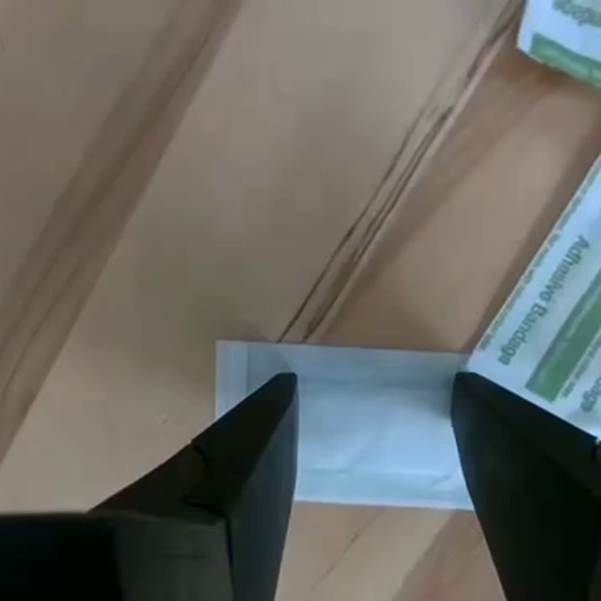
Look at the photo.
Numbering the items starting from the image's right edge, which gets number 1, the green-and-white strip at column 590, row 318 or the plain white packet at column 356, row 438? the green-and-white strip
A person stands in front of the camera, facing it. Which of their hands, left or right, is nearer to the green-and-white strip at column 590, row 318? left
